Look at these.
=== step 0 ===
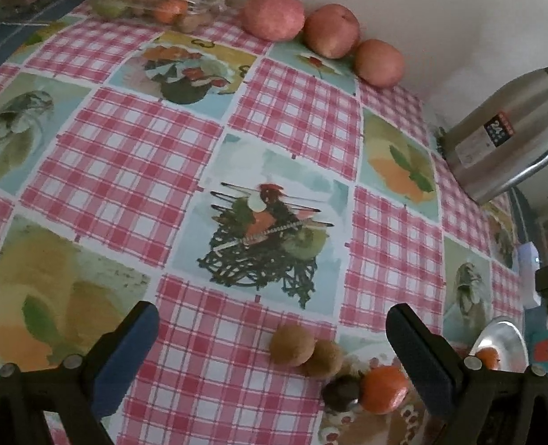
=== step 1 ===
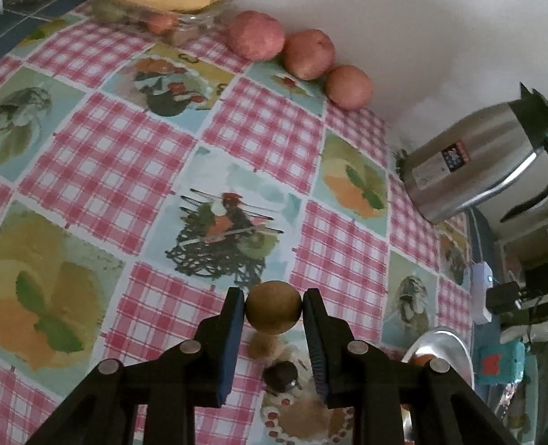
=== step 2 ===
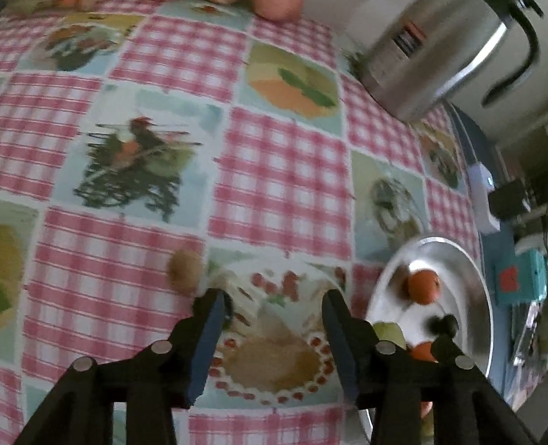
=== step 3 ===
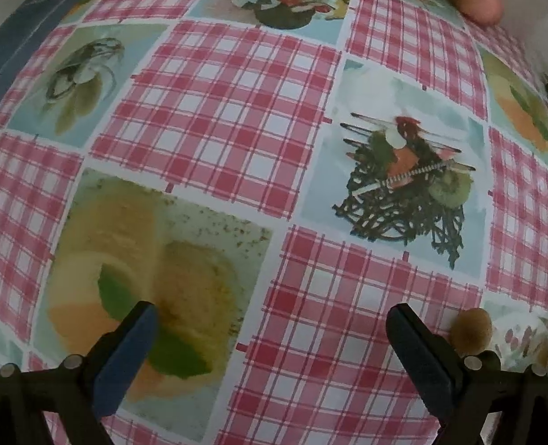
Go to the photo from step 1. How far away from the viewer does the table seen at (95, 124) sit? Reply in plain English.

7.7 inches.

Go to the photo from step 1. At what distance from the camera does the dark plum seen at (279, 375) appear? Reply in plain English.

7.1 inches, roughly.

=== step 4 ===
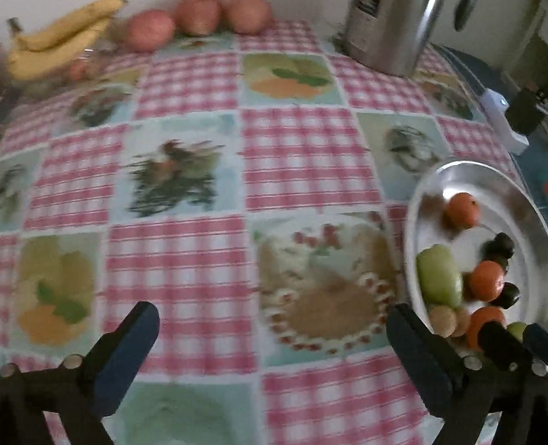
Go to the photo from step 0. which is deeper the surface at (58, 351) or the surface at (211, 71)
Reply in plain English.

The surface at (211, 71) is the more distant one.

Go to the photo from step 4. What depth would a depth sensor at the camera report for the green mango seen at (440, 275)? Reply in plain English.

Roughly 6.8 inches.

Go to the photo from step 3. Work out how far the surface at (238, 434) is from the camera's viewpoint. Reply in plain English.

Its depth is about 4.0 inches.

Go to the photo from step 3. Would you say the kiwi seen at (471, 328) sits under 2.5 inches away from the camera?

No.

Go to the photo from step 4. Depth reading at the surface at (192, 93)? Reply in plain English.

About 10.9 inches.

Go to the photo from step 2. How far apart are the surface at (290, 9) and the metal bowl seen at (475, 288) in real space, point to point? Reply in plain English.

I get 16.6 inches.

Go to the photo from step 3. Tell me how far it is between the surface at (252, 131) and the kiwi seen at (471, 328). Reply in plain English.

Looks like 6.0 inches.

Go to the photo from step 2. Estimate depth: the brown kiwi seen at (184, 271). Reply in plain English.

I'd say 6.1 inches.

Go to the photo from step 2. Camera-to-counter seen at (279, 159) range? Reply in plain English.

The depth is 9.0 inches.

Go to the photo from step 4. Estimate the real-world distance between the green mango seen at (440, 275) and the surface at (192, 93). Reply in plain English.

Looks like 11.9 inches.

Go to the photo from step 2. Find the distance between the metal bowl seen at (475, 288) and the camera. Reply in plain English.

Maybe 10.1 inches.

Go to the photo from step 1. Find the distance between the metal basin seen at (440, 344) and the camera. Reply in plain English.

I'd estimate 11.1 inches.

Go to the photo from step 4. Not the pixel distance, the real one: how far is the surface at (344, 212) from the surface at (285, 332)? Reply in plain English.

Roughly 4.3 inches in a straight line.

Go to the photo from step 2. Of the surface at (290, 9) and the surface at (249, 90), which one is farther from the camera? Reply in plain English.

My answer is the surface at (290, 9).

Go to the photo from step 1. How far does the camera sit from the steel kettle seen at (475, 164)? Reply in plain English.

I'd estimate 11.4 inches.

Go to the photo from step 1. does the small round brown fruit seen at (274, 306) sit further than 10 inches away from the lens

No.

